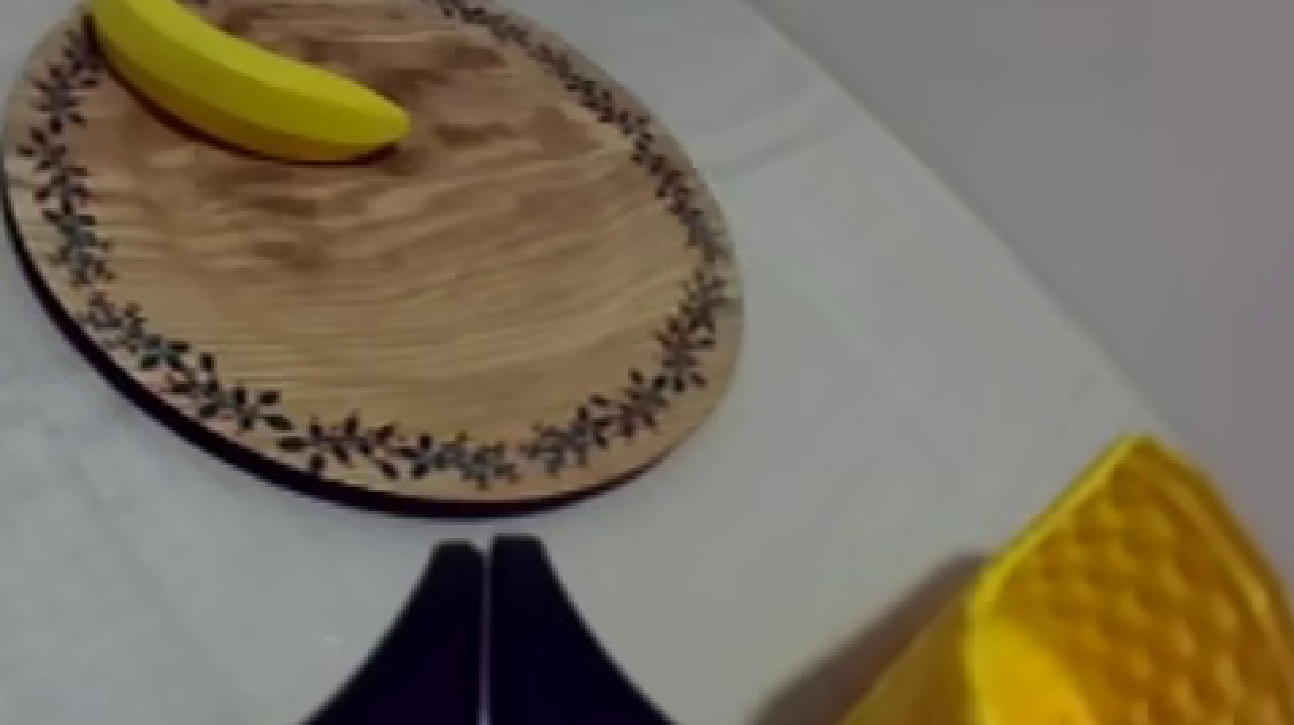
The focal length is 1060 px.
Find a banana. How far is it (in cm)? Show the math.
Position in the image: (266, 101)
Edges: (212, 134), (260, 46)
Size in the image = sqrt((260 - 212)^2 + (134 - 46)^2) = 100 px
Real size ≈ 3.7 cm
Distance from the camera = focal length * real size / size in the image = 1060 * 3.7 / 100 = 39.2 cm
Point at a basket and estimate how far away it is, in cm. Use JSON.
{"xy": [1113, 645], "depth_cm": 36.9}
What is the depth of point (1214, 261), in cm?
52.4
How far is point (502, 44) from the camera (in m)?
0.488
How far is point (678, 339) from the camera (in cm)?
39.8
